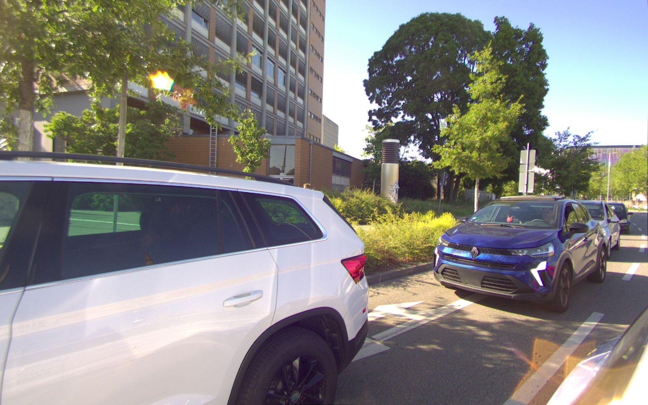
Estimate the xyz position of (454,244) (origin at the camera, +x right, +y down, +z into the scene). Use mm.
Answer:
(1992, 655, 4965)

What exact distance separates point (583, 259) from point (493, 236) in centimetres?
183

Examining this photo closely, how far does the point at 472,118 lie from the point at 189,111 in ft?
32.1

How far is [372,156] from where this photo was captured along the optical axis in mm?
22691

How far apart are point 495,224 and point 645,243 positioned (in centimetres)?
1178

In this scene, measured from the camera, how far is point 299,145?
2294cm

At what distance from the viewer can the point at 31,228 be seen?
49.8 inches

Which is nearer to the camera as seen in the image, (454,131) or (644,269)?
(644,269)

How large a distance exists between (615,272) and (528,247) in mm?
4489

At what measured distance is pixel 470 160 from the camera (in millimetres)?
11044

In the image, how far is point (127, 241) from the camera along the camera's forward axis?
2.73 meters

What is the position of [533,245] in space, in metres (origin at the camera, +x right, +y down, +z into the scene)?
(2.80, 0.59, 4.39)

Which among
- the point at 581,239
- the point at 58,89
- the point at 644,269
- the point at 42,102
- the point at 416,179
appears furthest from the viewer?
the point at 416,179

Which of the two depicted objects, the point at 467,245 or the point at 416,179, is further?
the point at 416,179

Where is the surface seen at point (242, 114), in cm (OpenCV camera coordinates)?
(-116, -122, 501)

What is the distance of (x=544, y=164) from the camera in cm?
1925

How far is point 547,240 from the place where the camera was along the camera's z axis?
175 inches

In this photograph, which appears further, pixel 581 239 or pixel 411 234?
pixel 411 234

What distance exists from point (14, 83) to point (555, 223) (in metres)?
7.09

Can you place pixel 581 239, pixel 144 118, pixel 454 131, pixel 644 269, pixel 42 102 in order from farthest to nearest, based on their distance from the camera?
pixel 144 118
pixel 454 131
pixel 644 269
pixel 581 239
pixel 42 102

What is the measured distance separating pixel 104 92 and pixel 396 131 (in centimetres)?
3579

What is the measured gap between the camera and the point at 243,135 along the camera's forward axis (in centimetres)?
1722

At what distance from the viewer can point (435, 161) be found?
12.1 m
